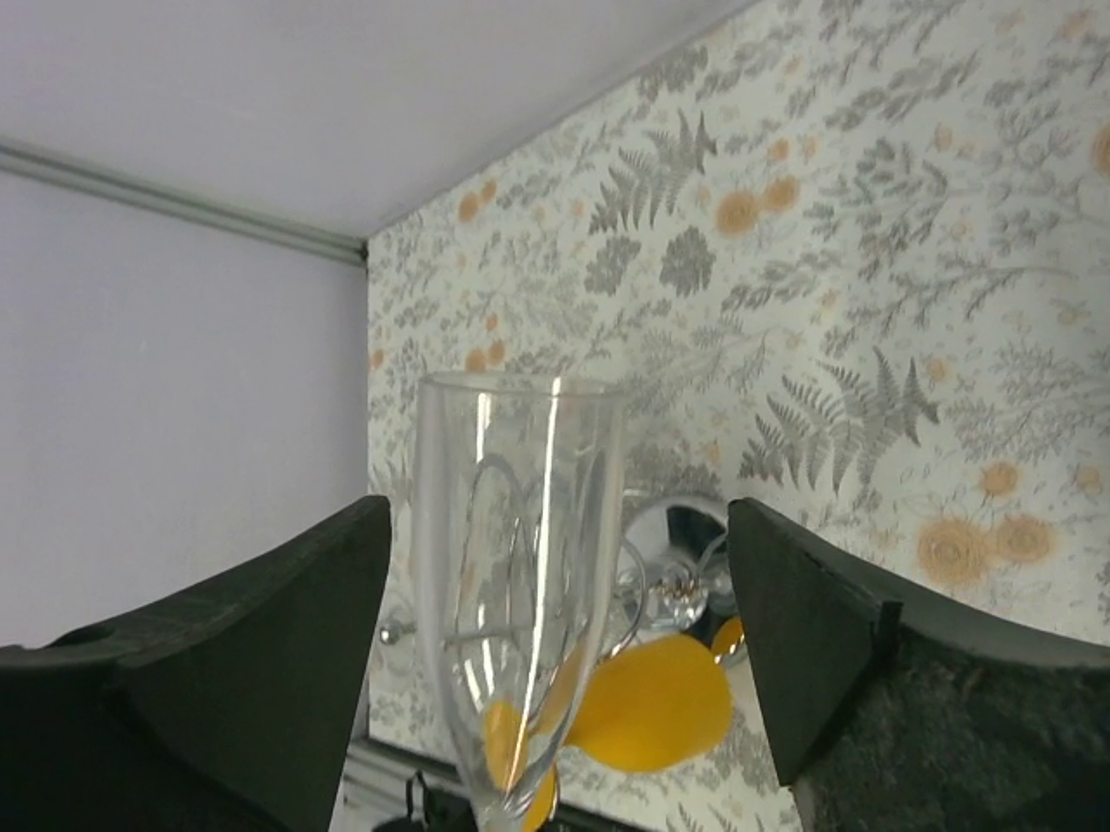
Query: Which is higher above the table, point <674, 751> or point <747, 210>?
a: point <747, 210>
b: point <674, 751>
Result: b: point <674, 751>
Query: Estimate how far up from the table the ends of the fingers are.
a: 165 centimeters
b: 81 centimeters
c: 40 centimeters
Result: c: 40 centimeters
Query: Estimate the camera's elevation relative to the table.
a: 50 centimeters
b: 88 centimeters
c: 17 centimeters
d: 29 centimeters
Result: a: 50 centimeters
